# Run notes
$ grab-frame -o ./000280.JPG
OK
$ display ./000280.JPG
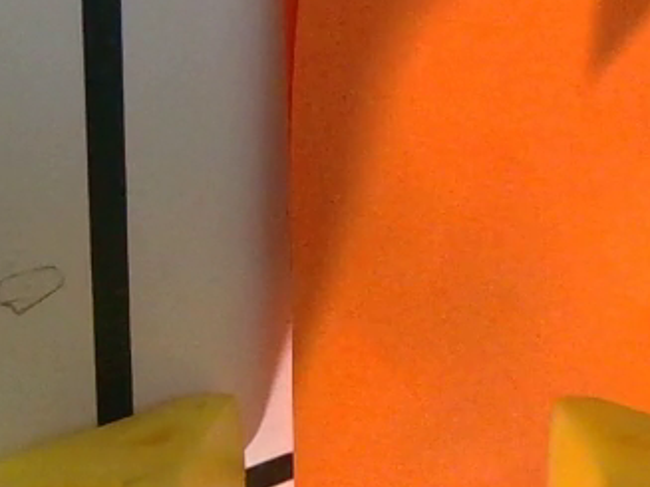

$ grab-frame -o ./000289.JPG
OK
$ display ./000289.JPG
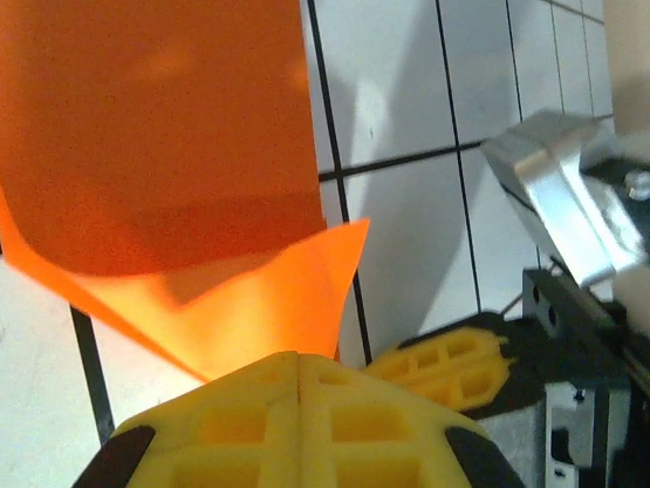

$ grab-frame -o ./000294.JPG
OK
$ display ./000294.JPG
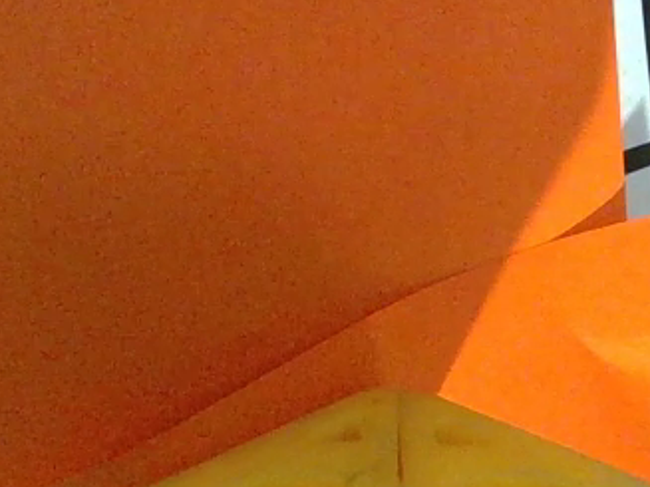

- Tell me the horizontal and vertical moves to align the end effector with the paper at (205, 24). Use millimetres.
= 19 to the left, 48 up
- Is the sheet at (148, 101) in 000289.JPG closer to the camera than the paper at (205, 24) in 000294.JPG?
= no
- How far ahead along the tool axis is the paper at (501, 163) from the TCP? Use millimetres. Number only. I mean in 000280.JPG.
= 32
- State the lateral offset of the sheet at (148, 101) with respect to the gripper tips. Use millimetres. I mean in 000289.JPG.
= 37 to the left
